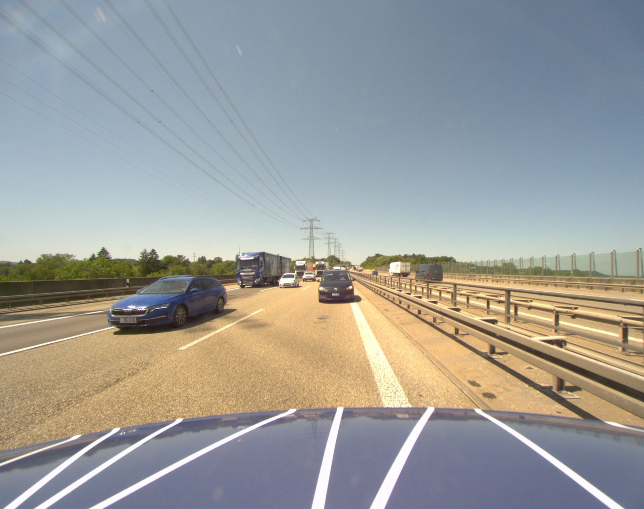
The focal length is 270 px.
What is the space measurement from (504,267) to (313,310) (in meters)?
37.8

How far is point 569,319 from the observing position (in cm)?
476

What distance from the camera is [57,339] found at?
7.82 m

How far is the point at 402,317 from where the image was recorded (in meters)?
8.45

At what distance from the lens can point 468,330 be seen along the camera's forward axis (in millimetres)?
4012

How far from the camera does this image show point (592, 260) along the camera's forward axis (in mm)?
23689

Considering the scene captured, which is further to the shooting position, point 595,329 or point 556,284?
point 556,284

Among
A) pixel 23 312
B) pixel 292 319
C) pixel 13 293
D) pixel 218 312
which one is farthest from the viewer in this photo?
pixel 13 293

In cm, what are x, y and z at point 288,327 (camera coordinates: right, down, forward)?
(-98, 221, 798)

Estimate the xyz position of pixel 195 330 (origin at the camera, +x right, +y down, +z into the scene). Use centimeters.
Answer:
(-377, 232, 824)

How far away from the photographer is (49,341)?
7.54 m

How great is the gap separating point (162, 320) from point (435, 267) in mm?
30155

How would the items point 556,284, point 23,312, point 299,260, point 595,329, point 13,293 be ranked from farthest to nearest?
point 299,260 → point 556,284 → point 13,293 → point 23,312 → point 595,329

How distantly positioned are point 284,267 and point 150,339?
33.4 meters

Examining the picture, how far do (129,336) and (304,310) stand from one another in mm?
6006

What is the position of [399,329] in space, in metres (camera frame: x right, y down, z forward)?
(2.04, 1.96, 6.81)

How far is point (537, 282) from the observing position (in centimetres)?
3047

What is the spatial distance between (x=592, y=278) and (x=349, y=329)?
2957cm

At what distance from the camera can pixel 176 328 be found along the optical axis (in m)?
7.87

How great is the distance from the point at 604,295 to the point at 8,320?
3495 centimetres

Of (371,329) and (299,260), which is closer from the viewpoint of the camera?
(371,329)

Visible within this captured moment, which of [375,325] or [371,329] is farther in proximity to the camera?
[375,325]

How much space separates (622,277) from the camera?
2081 cm
